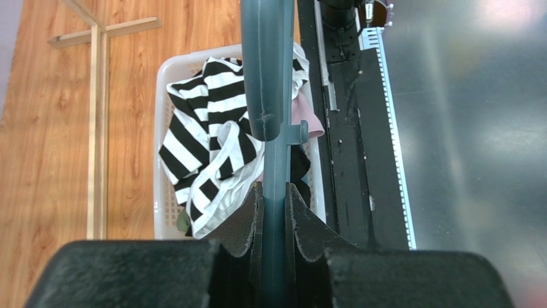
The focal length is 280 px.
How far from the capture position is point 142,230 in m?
0.539

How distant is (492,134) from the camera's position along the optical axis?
50.4 centimetres

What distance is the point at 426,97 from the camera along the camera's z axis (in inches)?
20.94

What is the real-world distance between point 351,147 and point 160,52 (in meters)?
0.475

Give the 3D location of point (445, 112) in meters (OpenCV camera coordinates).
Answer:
(0.317, -0.083, 0.522)

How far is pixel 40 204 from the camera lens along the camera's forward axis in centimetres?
57.6

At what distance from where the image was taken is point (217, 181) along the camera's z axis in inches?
14.72

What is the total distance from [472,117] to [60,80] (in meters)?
0.890

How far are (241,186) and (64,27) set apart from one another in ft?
2.169

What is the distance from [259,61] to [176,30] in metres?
0.652

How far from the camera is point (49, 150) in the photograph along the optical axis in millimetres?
603

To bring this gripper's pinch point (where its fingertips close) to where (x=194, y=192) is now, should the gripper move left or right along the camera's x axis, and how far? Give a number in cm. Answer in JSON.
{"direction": "left", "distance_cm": 10.8}

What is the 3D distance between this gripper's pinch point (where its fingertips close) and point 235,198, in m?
0.250

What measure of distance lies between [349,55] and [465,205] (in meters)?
0.355

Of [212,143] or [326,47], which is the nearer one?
[212,143]

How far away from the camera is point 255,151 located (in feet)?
1.246

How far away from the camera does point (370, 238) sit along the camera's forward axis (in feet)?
1.593

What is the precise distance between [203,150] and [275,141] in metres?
0.294

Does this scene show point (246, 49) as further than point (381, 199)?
No

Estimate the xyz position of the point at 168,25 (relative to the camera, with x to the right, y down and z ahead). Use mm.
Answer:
(-256, -305, 644)

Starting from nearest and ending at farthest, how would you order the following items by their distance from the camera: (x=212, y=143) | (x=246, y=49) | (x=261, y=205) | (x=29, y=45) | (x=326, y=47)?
(x=246, y=49), (x=261, y=205), (x=212, y=143), (x=326, y=47), (x=29, y=45)

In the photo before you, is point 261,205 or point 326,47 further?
point 326,47

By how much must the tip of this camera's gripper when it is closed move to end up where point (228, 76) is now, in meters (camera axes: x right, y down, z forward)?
(-0.069, -0.132, 0.244)

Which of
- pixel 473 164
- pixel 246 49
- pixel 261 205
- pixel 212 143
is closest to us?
pixel 246 49

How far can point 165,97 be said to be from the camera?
48.5cm

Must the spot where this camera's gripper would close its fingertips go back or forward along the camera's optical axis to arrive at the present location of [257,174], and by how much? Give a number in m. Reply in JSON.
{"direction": "forward", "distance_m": 0.250}

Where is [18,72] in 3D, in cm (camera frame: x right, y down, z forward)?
(-62.4, -20.3, 66.0)
